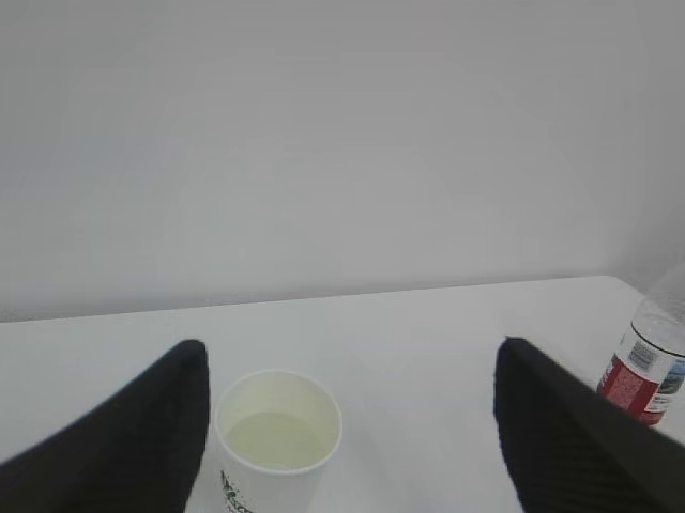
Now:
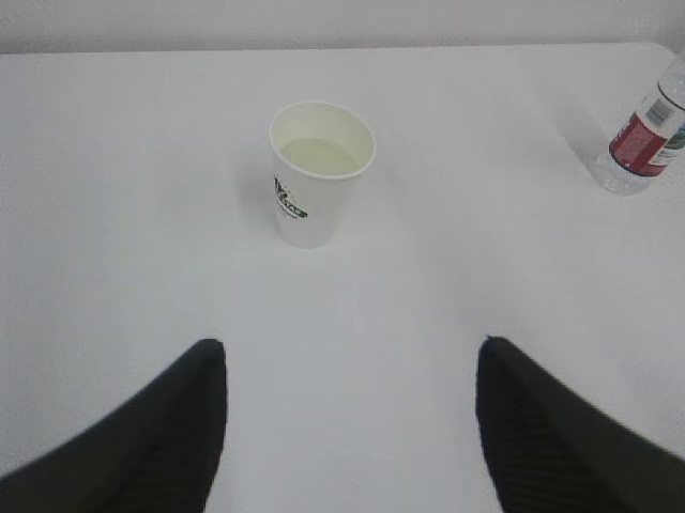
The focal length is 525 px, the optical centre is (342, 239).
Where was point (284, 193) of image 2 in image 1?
[232, 492]
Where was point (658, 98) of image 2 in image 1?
[637, 340]
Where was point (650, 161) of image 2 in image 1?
[646, 408]
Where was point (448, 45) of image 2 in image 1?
[410, 289]
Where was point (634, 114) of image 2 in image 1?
[615, 357]
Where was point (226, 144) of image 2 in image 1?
hidden
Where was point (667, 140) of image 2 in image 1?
[658, 385]
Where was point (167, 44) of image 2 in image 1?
[118, 305]
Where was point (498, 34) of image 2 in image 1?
[456, 277]
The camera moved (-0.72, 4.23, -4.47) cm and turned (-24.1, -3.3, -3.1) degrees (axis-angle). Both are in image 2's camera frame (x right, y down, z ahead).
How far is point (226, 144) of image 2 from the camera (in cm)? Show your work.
Same point in image 1: hidden, so can't triangulate
Depth ≈ 54.9 cm
